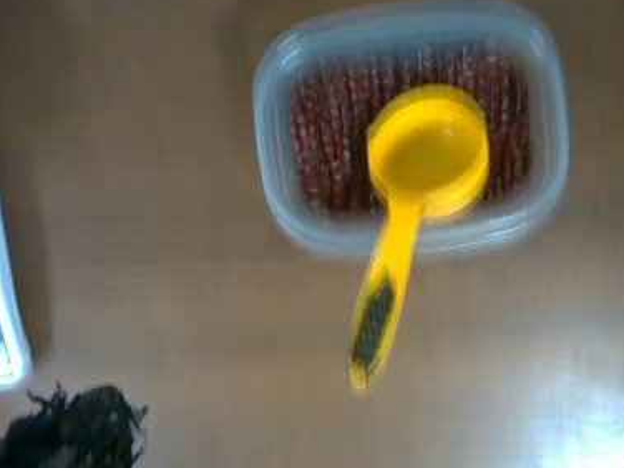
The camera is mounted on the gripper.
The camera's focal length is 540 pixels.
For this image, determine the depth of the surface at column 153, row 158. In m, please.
About 0.377m

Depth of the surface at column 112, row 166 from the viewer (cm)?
About 38.2cm

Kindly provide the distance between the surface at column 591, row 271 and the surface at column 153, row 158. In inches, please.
About 11.8in

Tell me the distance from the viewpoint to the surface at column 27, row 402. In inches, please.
About 16.1in

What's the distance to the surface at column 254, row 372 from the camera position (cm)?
About 37.9cm

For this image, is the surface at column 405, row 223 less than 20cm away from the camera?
No

